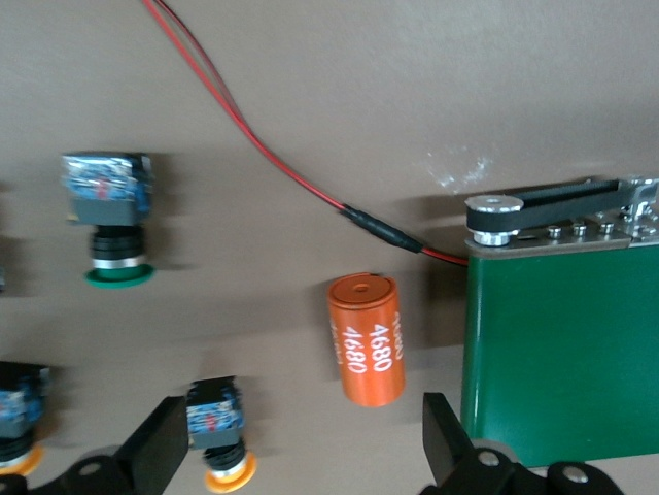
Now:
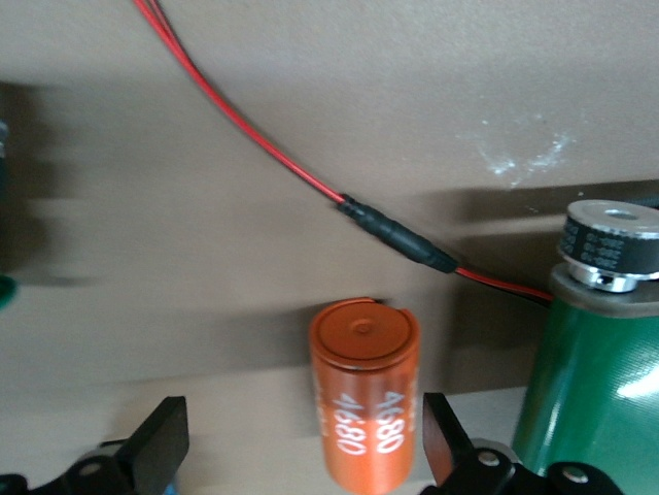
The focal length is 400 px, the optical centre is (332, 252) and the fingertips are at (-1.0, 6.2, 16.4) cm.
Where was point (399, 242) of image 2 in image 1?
[380, 233]
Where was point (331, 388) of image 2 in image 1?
[341, 325]
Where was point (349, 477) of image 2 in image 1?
[358, 394]
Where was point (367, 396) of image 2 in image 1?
[363, 327]
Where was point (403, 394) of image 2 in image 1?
[387, 328]
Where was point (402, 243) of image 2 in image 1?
[383, 233]
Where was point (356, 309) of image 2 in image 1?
[358, 279]
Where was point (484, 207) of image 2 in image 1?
[438, 208]
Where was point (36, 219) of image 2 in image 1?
[164, 228]
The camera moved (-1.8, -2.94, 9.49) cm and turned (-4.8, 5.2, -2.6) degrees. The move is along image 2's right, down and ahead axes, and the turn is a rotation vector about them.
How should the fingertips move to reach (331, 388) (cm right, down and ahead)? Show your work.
Same point in image 1: (341, 325)
Lens distortion: small
Without the rotation = (341, 325) rotated by (4.8, -5.2, 2.6) degrees = (302, 290)
Parallax in y = 290 - 388 = -98 px
Pixels from centre = 290 - 252 = 38 px
Depth = (focal length * move down - pixels from centre * move ahead) / parallax = (400 * (-2.94) - 38 * 9.49) / (-98) = (-1176 - 360.62) / (-98) = -1536.62 / (-98) = 15.7 cm
Right of the camera = (x - centre x) * depth / focal length = (331 - 332) * 15.7 / 400 = 0.0 cm
Down from the camera = (y - centre y) * depth / focal length = (388 - 252) * 15.7 / 400 = 5.3 cm
Offset = (right, down, depth) - fingertips = (0.0, 5.3, 15.7) - (-1.0, 6.2, 16.4) = (1.0, -0.9, -0.7) cm
Between the fingers? yes
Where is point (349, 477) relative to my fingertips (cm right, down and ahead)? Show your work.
Same point in image 1: (358, 394)
Lens distortion: small
Without the rotation = (358, 394) rotated by (4.8, -5.2, 2.6) degrees = (316, 357)
Parallax in y = 357 - 477 = -120 px
Pixels from centre = 357 - 252 = 105 px
Depth = (focal length * move down - pixels from centre * move ahead) / parallax = (400 * (-2.94) - 105 * 9.49) / (-120) = (-1176 - 996.45) / (-120) = -2172.45 / (-120) = 18.1 cm
Right of the camera ≈ 0.8 cm
Down from the camera ≈ 10.3 cm
Offset = (right, down, depth) - fingertips = (0.8, 10.3, 18.1) - (-1.0, 6.2, 16.4) = (1.8, 4.1, 1.7) cm
Between the fingers? no
